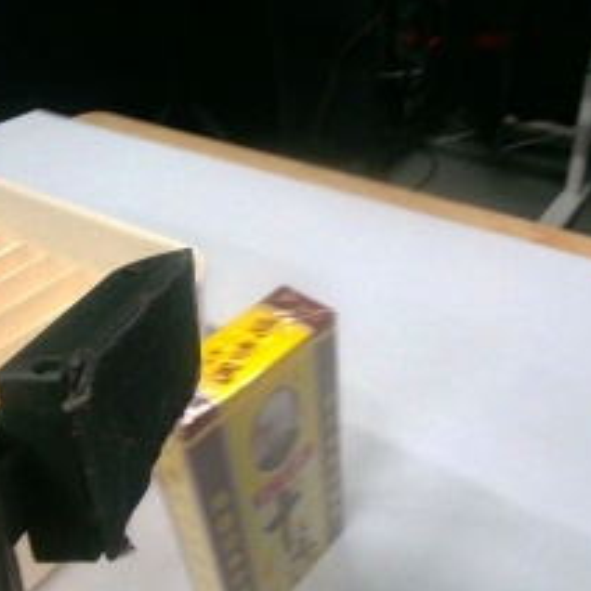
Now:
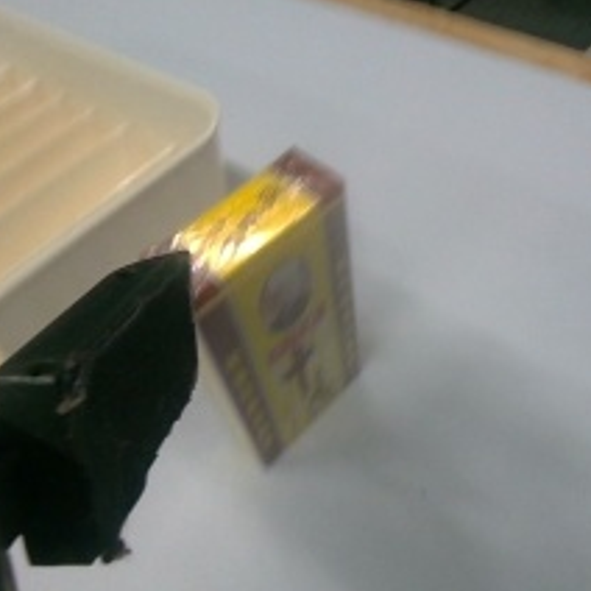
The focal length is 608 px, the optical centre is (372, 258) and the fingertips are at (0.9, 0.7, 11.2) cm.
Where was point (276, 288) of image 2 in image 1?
[267, 421]
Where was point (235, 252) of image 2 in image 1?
[229, 381]
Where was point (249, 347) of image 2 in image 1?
[236, 488]
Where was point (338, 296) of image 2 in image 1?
[325, 437]
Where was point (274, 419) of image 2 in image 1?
[255, 580]
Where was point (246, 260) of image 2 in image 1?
[240, 388]
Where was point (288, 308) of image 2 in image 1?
[276, 446]
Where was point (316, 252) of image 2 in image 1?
[306, 385]
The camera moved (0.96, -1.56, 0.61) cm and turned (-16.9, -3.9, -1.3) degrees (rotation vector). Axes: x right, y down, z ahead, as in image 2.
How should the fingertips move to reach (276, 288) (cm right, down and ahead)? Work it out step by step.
Match in image 1: (267, 421)
Lens distortion: small
Corrected for the turn = (267, 421) rotated by (16.9, 3.9, 1.3) degrees = (311, 235)
Disparity in y = 235 - 288 = -53 px
Pixels from centre = 235 - 258 = -23 px
Depth = (focal length × move down - pixels from centre × move ahead) / disparity = (608 × (-1.56) - (-23) × 0.61) / (-53) = (-948.48 - (-14.03)) / (-53) = -934.45 / (-53) = 17.6 cm
Right of the camera = (x - centre x) × depth / focal length = (276 - 372) × 17.6 / 608 = -2.8 cm
Down from the camera = (y - centre y) × depth / focal length = (288 - 258) × 17.6 / 608 = 0.9 cm
Offset = (right, down, depth) - fingertips = (-2.8, 0.9, 17.6) - (0.9, 0.7, 11.2) = (-3.7, 0.2, 6.4) cm
Would closing now pinch that exact spot? no
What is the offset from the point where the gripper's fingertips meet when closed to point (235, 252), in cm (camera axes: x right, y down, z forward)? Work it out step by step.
Match in image 1: (229, 381)
Lens distortion: small
Corrected for the turn = (229, 381) rotated by (16.9, 3.9, 1.3) degrees = (273, 197)
Disparity in y = 197 - 252 = -55 px
Pixels from centre = 197 - 258 = -61 px
Depth = (focal length × move down - pixels from centre × move ahead) / disparity = (608 × (-1.56) - (-61) × 0.61) / (-55) = (-948.48 - (-37.21)) / (-55) = -911.27 / (-55) = 16.6 cm
Right of the camera = (x - centre x) × depth / focal length = (235 - 372) × 16.6 / 608 = -3.7 cm
Down from the camera = (y - centre y) × depth / focal length = (252 - 258) × 16.6 / 608 = -0.2 cm
Offset = (right, down, depth) - fingertips = (-3.7, -0.2, 16.6) - (0.9, 0.7, 11.2) = (-4.6, -0.9, 5.4) cm
Would closing now pinch that exact spot? no
